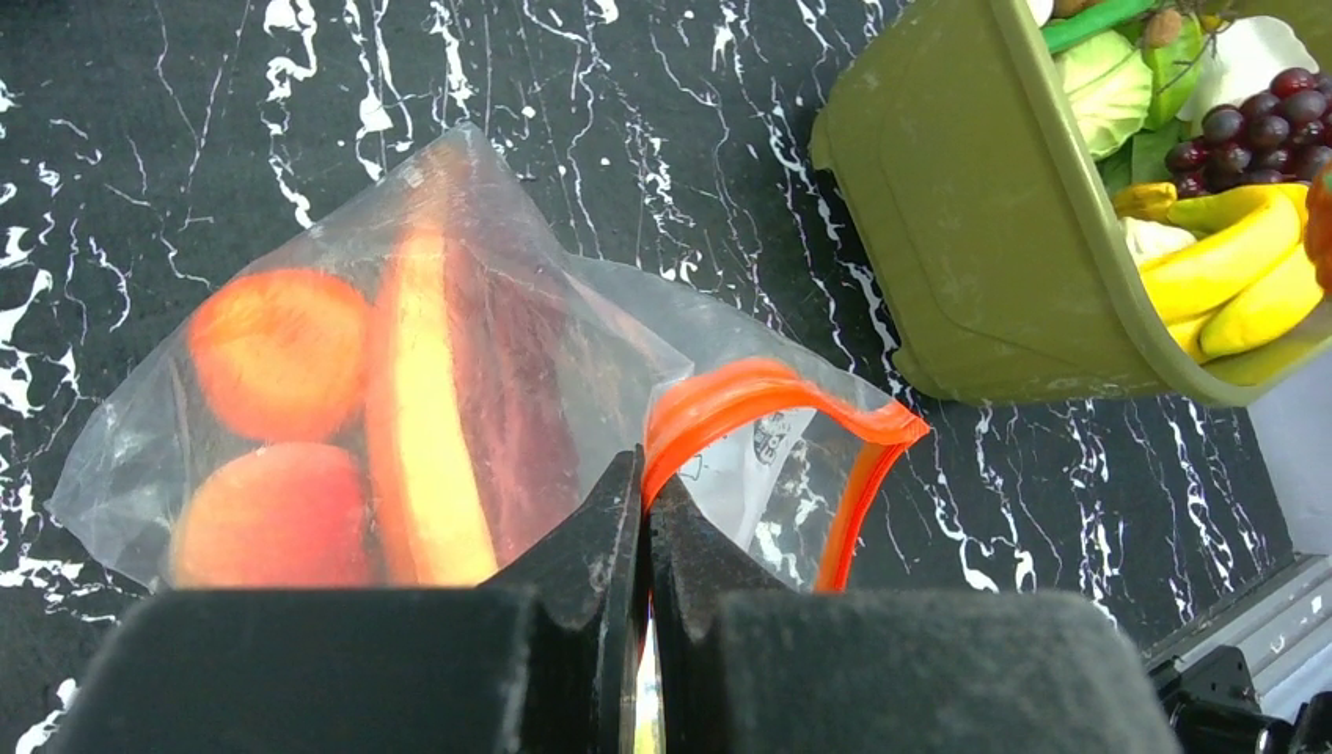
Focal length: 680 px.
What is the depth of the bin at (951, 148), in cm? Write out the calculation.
True size ≈ 24.1 cm
Opposite edges: (848, 71), (1167, 391)
Size in pixels = √((1167 - 848)² + (391 - 71)²) = 452 px
Depth = focal length · true size / size in pixels = 680 · 24.1 / 452 = 36.3 cm
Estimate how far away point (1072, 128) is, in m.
0.284
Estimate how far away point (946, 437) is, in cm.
45.4
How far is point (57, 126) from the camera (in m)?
0.279
